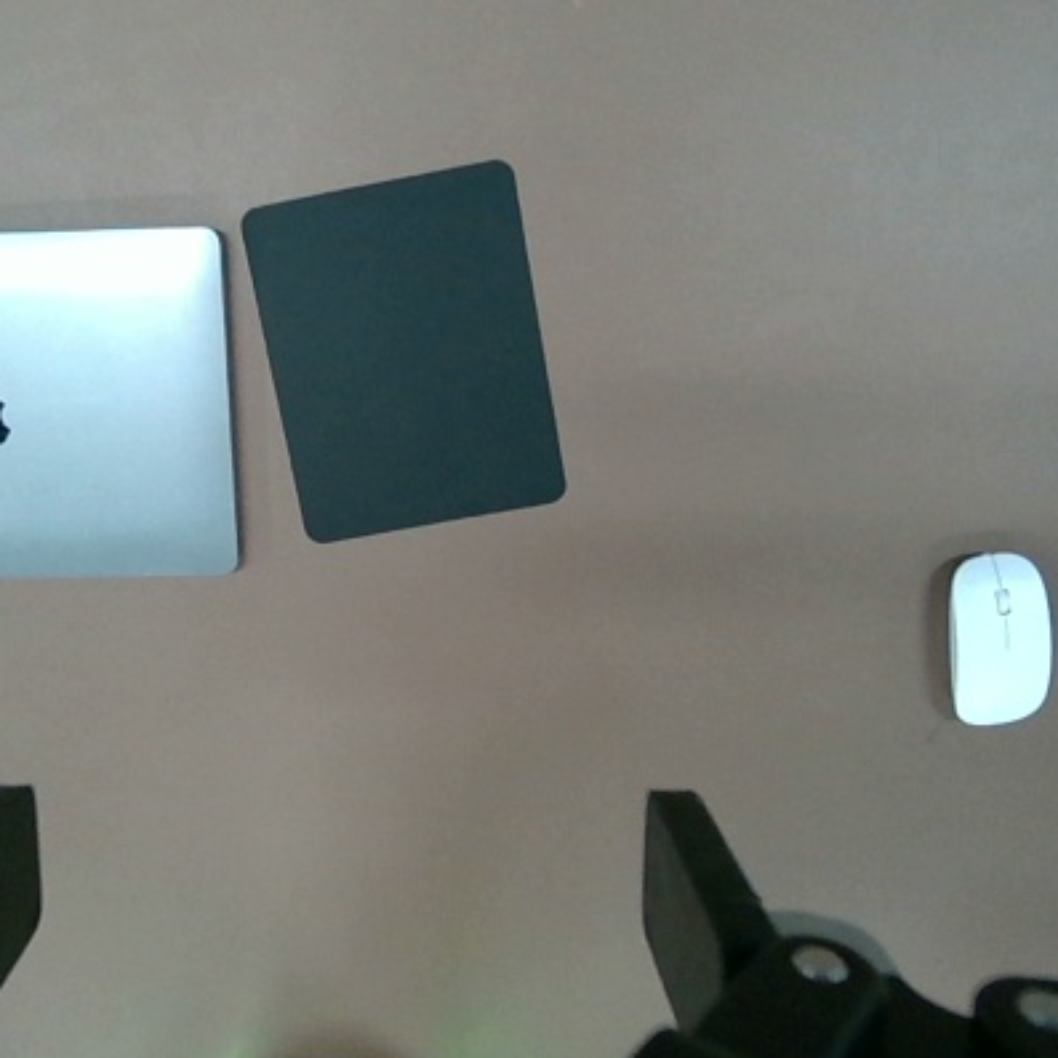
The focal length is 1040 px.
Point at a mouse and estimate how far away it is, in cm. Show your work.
Location: (998, 600)
Endpoints: (1000, 552), (1000, 723)
Size in the image = 723 - 552 = 171 px
True size ≈ 10.8 cm
Depth = focal length · true size / size in the image = 1040 · 10.8 / 171 = 65.7 cm
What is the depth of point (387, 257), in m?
0.613
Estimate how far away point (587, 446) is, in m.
0.633
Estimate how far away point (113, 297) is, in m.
0.612
